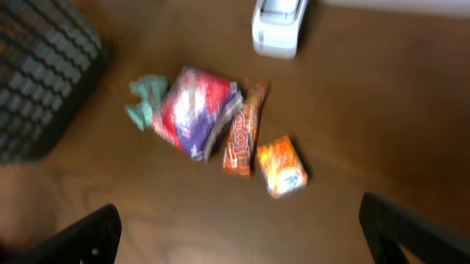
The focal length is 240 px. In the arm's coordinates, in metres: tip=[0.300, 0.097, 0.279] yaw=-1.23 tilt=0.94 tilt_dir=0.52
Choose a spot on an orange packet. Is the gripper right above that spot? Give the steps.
Orange packet: pixel (286, 177)
Spot straight below the gripper: (279, 246)
Gap right in the picture ≈ 0.020 m
Gap up in the picture ≈ 0.089 m
Picture right, in the arm's axes = (cos(yaw), sin(yaw)) = (cos(-1.23), sin(-1.23)) = (0.334, -0.942)
Picture up, in the arm's axes = (-sin(yaw), cos(yaw)) = (0.942, 0.334)
Move = gap right · picture right + gap up · picture up = 0.020 · (0.334, -0.942) + 0.089 · (0.942, 0.334) = (0.091, 0.011) m
New position = tip + move = (0.300, 0.097) + (0.091, 0.011) = (0.391, 0.108) m
Distance to move = √(0.091² + 0.011²) = 0.092 m
Lined up (within 0.02 m)? 0.092 ≥ 0.02, so no
